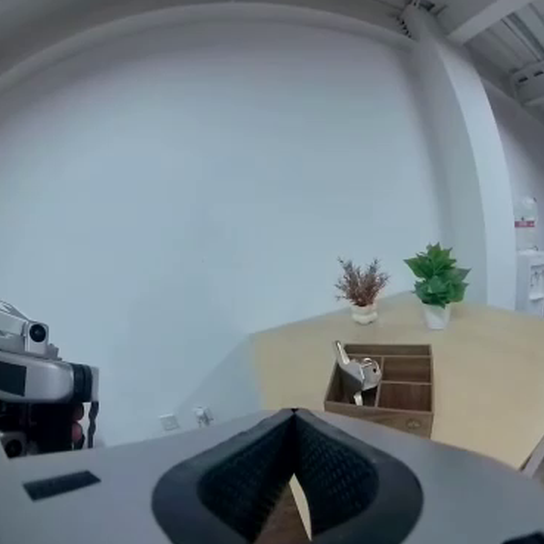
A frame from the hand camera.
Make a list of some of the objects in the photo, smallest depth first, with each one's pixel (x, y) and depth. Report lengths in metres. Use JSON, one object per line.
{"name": "wooden compartment box", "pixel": [403, 400], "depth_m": 0.361}
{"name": "silver metal object", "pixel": [366, 373], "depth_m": 0.389}
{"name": "green potted plant", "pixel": [441, 283], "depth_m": 0.646}
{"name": "dried flower pot", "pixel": [437, 317], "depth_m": 0.691}
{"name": "green potted plant", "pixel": [356, 285], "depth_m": 0.882}
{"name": "dried flower pot", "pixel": [367, 314], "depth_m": 0.895}

